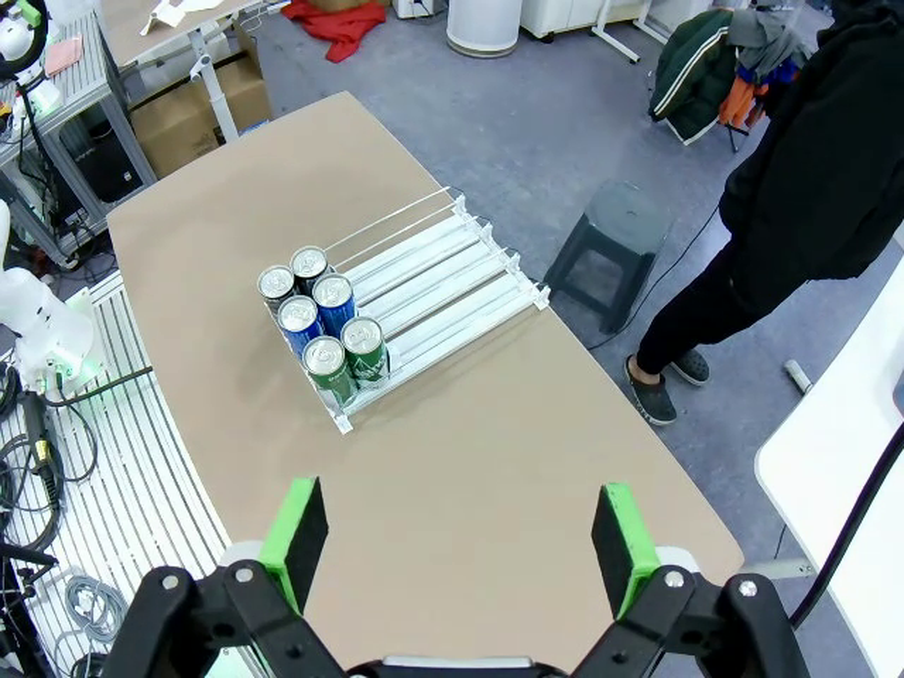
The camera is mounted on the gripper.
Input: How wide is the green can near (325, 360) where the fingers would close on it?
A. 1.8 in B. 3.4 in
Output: A
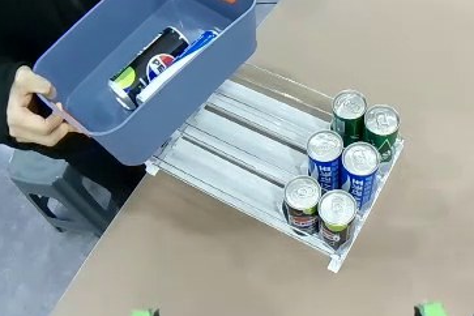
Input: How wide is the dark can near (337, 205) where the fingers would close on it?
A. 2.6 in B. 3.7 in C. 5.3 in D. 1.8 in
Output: D
